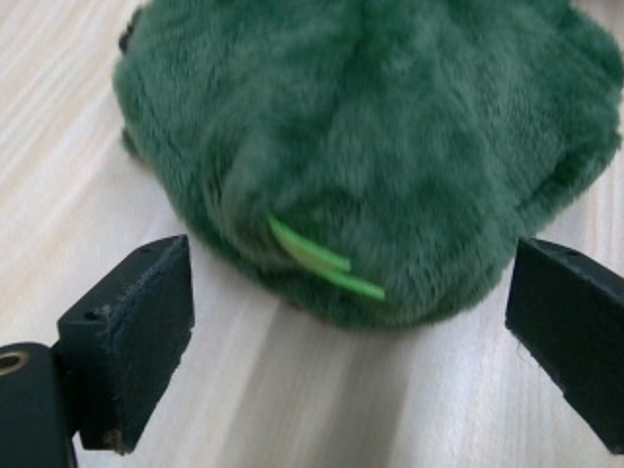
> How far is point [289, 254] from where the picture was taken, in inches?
It's about 3.5 inches away.
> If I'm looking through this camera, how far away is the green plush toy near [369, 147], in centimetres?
Approximately 8.6 centimetres.
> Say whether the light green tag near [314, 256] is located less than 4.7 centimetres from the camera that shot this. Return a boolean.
False
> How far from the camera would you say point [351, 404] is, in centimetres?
13.3 centimetres, roughly.
